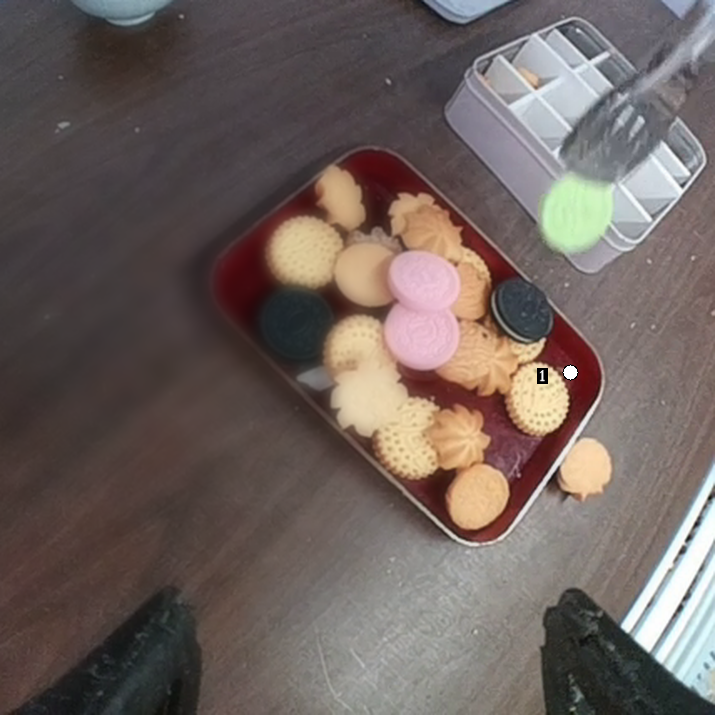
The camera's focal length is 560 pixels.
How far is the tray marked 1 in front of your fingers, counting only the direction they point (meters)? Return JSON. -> {"value_m": 0.27}
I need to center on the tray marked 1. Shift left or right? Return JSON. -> {"value": "right"}
